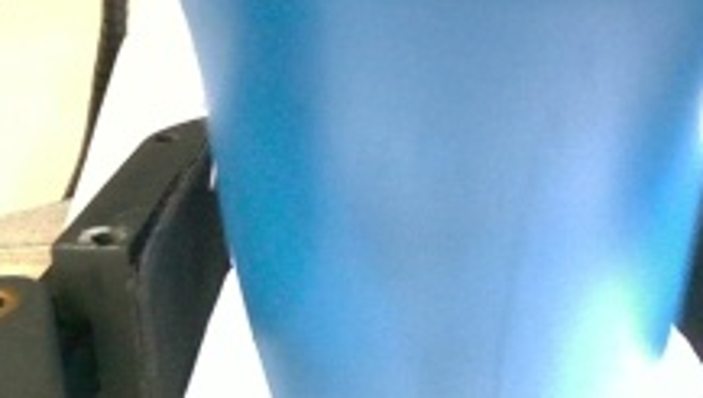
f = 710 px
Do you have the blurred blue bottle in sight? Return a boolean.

true

